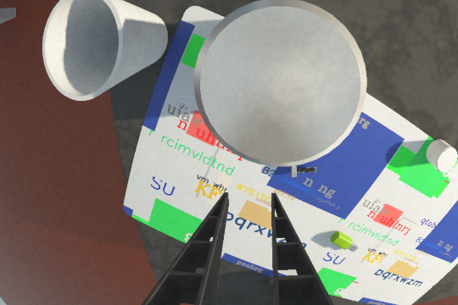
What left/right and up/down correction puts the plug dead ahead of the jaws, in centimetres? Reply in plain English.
9.3 cm right and 10.2 cm down to line up with the plug.

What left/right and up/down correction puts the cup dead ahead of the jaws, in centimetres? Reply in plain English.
12.2 cm left and 10.1 cm up to line up with the cup.

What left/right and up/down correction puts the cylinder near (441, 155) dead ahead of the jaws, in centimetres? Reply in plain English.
17.0 cm right and 0.6 cm up to line up with the cylinder near (441, 155).

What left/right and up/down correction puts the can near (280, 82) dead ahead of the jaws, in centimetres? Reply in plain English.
1.6 cm right and 7.8 cm up to line up with the can near (280, 82).

